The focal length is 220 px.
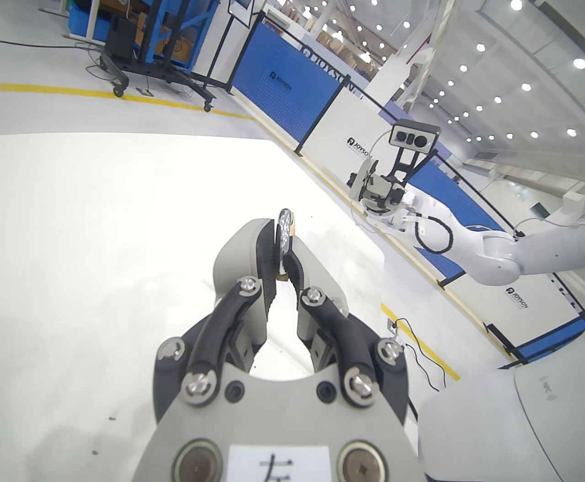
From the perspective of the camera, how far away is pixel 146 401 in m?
0.177

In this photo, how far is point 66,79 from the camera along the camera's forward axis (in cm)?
133.8

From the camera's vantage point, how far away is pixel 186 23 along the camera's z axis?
6.738 ft

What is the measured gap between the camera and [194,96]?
229.2 centimetres

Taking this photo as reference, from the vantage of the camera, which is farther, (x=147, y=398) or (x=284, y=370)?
(x=284, y=370)

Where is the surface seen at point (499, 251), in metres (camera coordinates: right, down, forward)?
(0.464, 0.025, 0.445)

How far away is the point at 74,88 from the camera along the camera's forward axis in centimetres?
132.7

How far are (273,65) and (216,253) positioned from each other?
11.276 feet

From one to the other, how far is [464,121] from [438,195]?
15.750 feet

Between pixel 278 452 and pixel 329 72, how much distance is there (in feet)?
11.137

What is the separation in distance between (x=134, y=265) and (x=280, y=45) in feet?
11.596

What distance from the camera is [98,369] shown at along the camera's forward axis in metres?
0.171

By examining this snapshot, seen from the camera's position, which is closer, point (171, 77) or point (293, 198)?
point (293, 198)

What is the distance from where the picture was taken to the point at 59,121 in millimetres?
1103

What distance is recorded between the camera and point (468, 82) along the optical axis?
15.544 ft

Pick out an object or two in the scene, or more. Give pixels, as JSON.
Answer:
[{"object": "brass padlock", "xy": [284, 233]}]

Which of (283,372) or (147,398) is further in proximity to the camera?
(283,372)

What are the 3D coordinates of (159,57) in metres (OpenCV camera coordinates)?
(-1.240, -1.806, 2.023)
